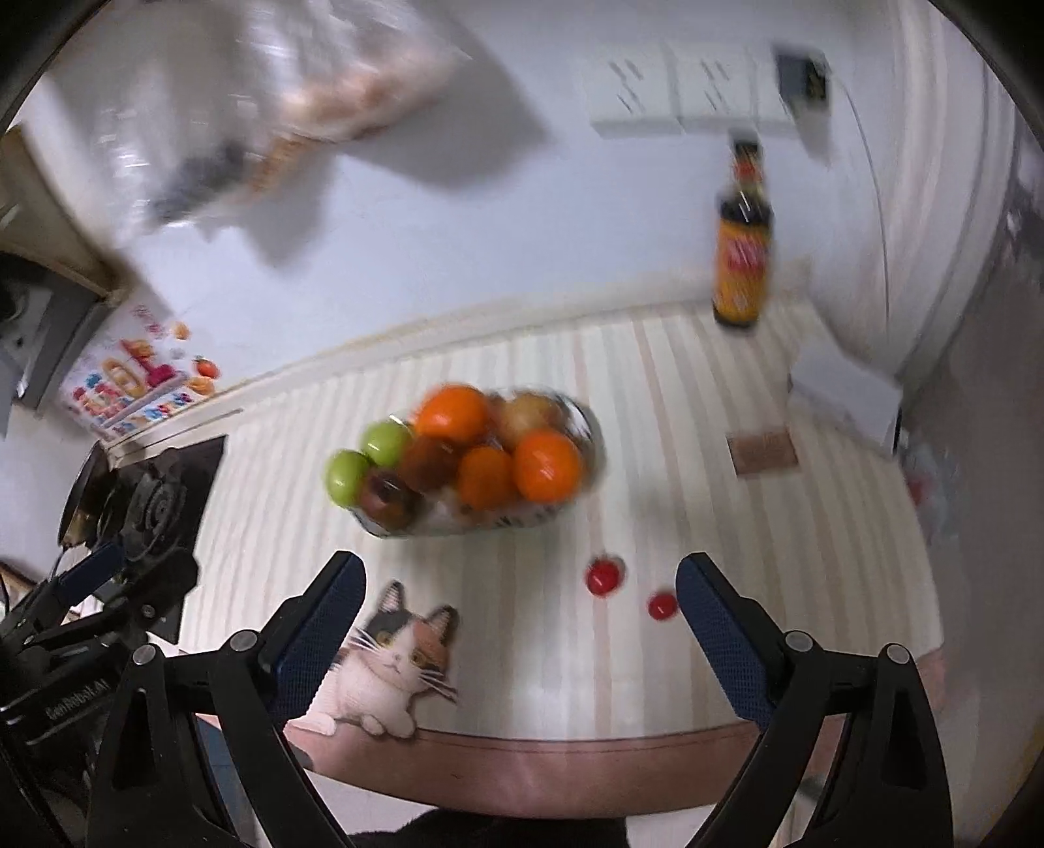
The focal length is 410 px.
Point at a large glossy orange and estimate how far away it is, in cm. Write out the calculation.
Location: (549, 463)
Edges: (548, 428), (548, 503)
Size in pixels = 503 - 428 = 75 px
Physical size ≈ 6.4 cm
Distance = focal length × physical size / size in pixels = 410 × 6.4 / 75 = 35.0 cm
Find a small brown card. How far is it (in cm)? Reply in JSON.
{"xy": [767, 451], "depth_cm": 36.2}
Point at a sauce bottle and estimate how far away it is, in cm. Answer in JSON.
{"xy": [744, 231], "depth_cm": 32.9}
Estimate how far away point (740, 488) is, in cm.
35.2
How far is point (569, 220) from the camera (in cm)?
40.5
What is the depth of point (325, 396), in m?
0.585
